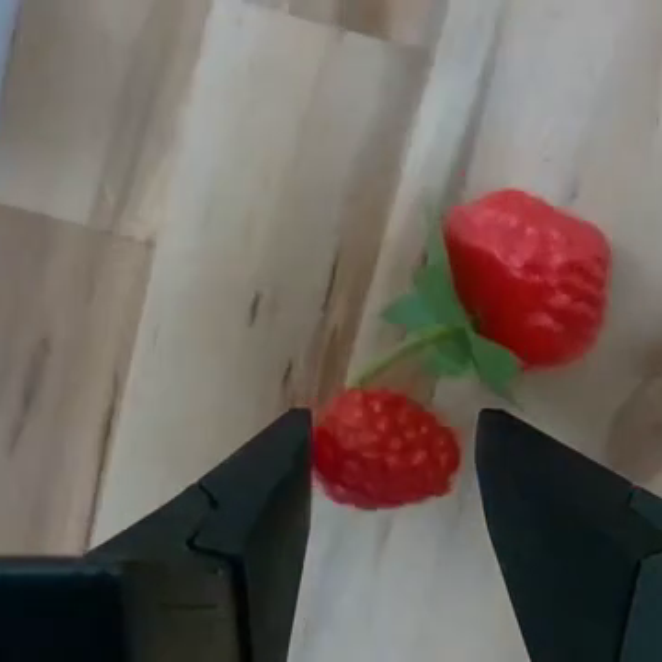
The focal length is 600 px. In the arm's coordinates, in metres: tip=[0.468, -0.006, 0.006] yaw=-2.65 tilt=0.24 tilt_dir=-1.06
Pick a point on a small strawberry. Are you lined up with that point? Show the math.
Small strawberry: at (385, 447)
Where the gripper would land: (405, 435)
Offset right in the image: about -0.005 m
Offset up in the image: about -0.002 m
Image right, in the arm's axes = (cos(yaw), sin(yaw)) = (cos(-2.65), sin(-2.65)) = (-0.882, -0.472)
Image up, in the arm's axes = (-sin(yaw), cos(yaw)) = (0.472, -0.882)
Move = offset right * image right + offset up * image up = -0.005 * (-0.882, -0.472) + (-0.002) * (0.472, -0.882) = (0.003, 0.004) m
New position = tip + move = (0.468, -0.006) + (0.003, 0.004) = (0.471, -0.002) m
Length of the move = sqrt(0.003^2 + 0.004^2) = 0.005 m
Lined up (within 0.02 m)? 0.005 < 0.02, so yes
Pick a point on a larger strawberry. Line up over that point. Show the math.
Larger strawberry: at (528, 276)
Where the gripper would land: (405, 435)
Offset right in the image: about 0.019 m
Offset up in the image: about 0.029 m
Image right, in the arm's axes = (cos(yaw), sin(yaw)) = (cos(-2.65), sin(-2.65)) = (-0.882, -0.472)
Image up, in the arm's axes = (-sin(yaw), cos(yaw)) = (0.472, -0.882)
Move = offset right * image right + offset up * image up = 0.019 * (-0.882, -0.472) + 0.029 * (0.472, -0.882) = (-0.003, -0.035) m
New position = tip + move = (0.468, -0.006) + (-0.003, -0.035) = (0.465, -0.041) m
Length of the move = sqrt((-0.003)^2 + (-0.035)^2) = 0.035 m
Lined up before the move (within 0.02 m)? 0.035 >= 0.02, so no
